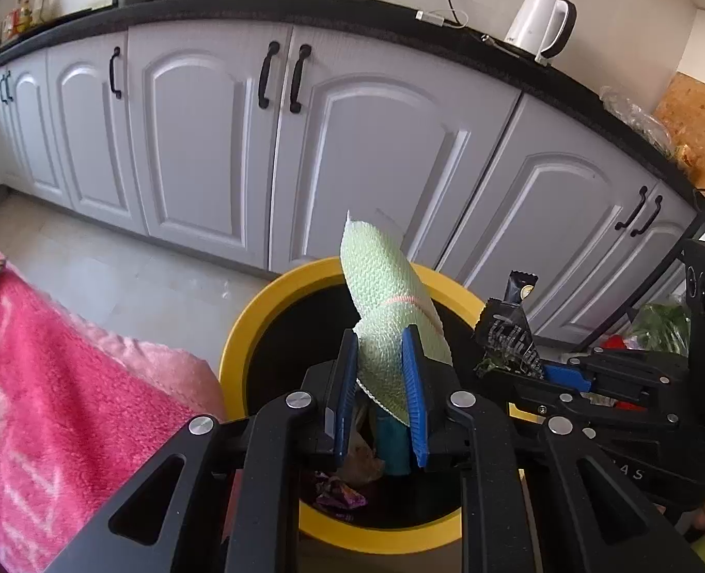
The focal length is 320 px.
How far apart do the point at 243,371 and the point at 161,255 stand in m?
0.857

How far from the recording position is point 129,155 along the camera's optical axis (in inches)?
23.70

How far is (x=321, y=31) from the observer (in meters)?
0.381

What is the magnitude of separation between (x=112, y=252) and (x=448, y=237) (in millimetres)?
1028

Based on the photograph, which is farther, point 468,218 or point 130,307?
point 130,307

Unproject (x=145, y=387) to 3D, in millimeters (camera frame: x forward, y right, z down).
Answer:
(146, -117, 59)

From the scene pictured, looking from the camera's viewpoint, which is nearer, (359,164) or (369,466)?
(369,466)

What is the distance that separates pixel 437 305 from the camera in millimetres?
330

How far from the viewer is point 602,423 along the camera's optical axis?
9.6cm

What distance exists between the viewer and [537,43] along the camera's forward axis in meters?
0.539

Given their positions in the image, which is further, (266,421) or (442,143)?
(442,143)

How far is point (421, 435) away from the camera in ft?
0.241

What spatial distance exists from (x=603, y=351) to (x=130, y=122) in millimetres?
886

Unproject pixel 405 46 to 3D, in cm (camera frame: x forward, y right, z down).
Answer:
(38.1, 7.4, -36.7)

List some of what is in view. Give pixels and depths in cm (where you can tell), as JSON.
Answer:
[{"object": "purple candy wrapper", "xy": [338, 497], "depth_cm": 31.2}, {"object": "white cabinets", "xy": [196, 143], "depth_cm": 56.5}, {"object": "yellow-rimmed bin", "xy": [257, 319], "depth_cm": 25.7}, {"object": "green foam sleeve", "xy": [387, 308], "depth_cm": 13.8}, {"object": "pink blanket", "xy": [66, 401]}]

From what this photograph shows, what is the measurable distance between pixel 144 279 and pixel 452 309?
896mm

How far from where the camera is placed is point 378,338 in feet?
0.414

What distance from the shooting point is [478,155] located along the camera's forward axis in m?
0.497
